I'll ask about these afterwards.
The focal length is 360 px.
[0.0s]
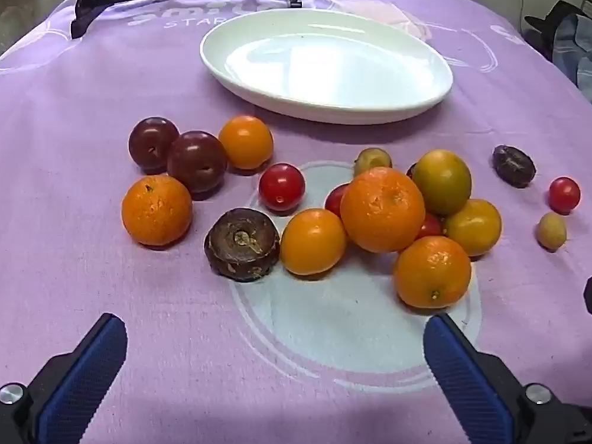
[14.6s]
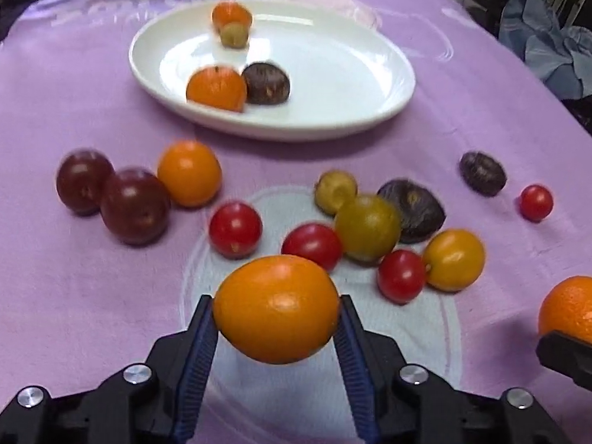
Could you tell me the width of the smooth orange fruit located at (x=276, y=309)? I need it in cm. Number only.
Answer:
3.7
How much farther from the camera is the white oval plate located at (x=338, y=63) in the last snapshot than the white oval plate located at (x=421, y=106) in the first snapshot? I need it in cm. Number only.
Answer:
7.7
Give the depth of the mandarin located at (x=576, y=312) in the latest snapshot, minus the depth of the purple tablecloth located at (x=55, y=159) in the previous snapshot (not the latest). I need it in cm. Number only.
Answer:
-15.0
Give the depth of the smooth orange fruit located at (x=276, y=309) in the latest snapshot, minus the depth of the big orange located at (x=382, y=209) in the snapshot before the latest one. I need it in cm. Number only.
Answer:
-7.6
